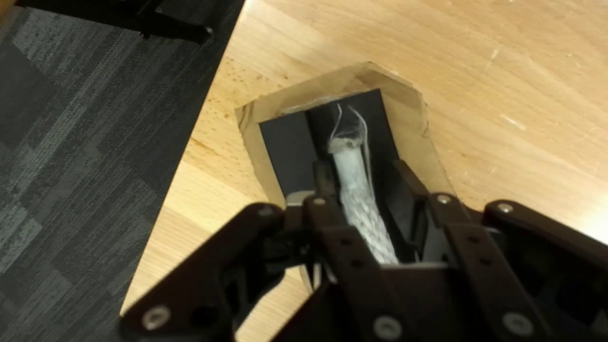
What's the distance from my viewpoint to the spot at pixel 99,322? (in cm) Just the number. 147
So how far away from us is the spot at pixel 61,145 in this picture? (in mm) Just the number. 1303
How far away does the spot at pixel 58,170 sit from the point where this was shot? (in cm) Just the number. 133
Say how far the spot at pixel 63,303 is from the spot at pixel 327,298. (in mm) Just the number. 1813
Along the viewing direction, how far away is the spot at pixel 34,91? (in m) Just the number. 1.27
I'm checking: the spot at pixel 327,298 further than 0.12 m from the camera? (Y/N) N
